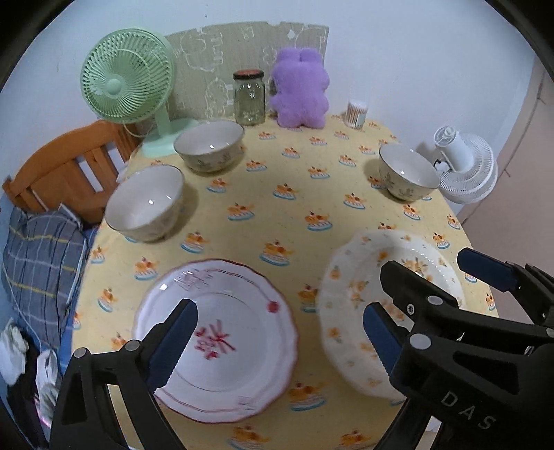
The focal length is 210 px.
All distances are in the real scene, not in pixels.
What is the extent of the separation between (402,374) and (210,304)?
21.8cm

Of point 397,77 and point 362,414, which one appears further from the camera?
point 397,77

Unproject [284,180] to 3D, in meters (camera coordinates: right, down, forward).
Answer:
(0.008, -0.106, 0.359)

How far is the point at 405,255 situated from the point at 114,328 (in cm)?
40.1

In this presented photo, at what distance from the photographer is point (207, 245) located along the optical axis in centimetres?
28.4

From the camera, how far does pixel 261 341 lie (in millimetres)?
212

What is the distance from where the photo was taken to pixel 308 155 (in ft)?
1.333

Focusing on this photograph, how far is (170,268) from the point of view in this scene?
26.1cm

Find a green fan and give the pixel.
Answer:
[127,79]

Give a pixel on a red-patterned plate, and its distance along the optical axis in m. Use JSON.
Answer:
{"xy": [222, 339], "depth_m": 0.212}

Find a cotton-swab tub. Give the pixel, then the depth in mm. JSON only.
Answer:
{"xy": [356, 113], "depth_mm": 461}

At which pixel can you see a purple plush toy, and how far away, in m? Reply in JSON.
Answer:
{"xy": [301, 89], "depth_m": 0.396}

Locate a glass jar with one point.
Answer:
(248, 96)

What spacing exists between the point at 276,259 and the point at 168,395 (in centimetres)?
21.1

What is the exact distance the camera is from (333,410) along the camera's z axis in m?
0.171

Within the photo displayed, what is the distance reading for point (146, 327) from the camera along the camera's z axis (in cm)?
19.0

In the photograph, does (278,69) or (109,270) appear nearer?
(109,270)

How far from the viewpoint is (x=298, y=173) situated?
372 millimetres

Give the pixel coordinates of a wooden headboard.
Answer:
[66, 165]

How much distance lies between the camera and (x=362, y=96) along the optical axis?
0.497 metres

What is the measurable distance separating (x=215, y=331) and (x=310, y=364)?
11.1 cm

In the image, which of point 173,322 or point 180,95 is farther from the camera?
point 180,95

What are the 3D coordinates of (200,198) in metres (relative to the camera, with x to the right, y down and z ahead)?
(-0.131, -0.073, 0.333)
